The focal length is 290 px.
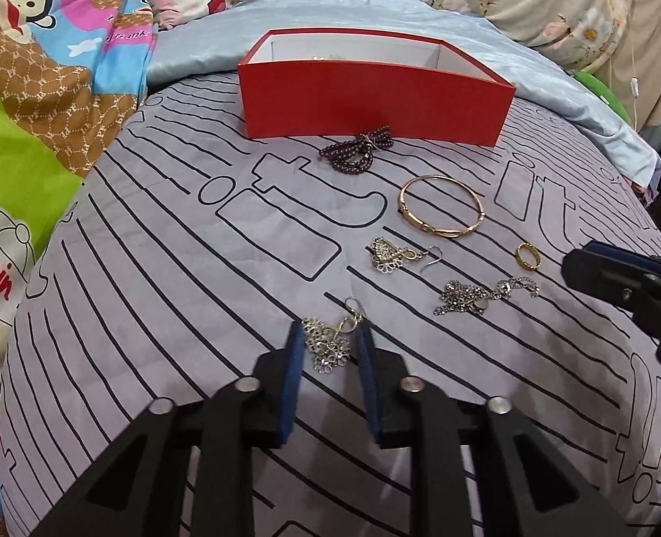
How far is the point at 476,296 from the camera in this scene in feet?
0.468

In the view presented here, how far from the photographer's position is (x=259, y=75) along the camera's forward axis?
0.170m

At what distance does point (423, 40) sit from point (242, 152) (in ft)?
0.954

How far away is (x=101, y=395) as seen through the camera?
0.100 m

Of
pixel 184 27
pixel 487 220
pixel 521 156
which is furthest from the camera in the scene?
pixel 184 27

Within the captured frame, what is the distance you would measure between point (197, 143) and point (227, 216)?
0.100 metres

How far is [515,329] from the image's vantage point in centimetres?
13.1

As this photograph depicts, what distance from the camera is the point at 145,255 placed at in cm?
14.5

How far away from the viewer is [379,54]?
0.974 feet

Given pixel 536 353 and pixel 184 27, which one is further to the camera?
pixel 184 27

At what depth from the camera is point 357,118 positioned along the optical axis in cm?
20.7

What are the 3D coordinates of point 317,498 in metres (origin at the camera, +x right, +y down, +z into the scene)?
(-0.005, 0.091, 0.088)

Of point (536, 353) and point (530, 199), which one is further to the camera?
point (530, 199)

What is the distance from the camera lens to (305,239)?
0.157 metres

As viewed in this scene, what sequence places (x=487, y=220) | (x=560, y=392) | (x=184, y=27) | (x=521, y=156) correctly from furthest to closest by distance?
(x=184, y=27)
(x=521, y=156)
(x=487, y=220)
(x=560, y=392)

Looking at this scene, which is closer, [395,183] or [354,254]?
[354,254]

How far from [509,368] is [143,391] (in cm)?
17.6

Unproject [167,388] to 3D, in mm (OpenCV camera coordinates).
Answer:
(-73, 55, 109)

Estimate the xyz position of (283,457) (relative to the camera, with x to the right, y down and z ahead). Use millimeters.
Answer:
(-18, 76, 98)

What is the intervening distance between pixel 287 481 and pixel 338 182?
171 millimetres

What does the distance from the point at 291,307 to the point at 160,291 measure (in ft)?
0.234

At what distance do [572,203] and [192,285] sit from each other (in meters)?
0.305

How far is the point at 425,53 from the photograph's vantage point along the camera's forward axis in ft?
0.959
